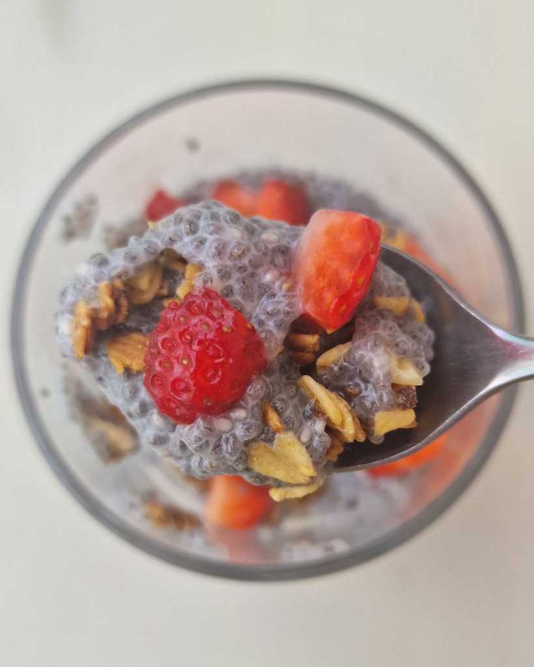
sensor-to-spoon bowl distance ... 13cm
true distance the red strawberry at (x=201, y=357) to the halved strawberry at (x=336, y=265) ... 2cm
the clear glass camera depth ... 16cm
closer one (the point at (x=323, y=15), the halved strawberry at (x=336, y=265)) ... the halved strawberry at (x=336, y=265)
